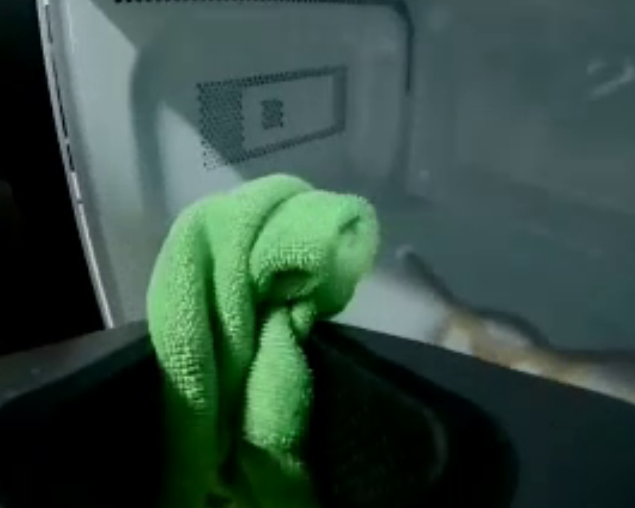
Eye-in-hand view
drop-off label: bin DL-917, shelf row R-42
Depth-wise, how much farther is pixel (430, 34) than pixel (231, 372) (inches)? Digits only.
6.6
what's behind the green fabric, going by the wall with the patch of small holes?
a pale wall with a perforated vent panel
How far is pixel (231, 372) to the cloth at (250, 334) (inches)? Digits only.
0.4
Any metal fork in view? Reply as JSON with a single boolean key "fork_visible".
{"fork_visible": false}
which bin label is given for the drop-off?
DL-917
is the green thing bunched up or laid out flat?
bunched up
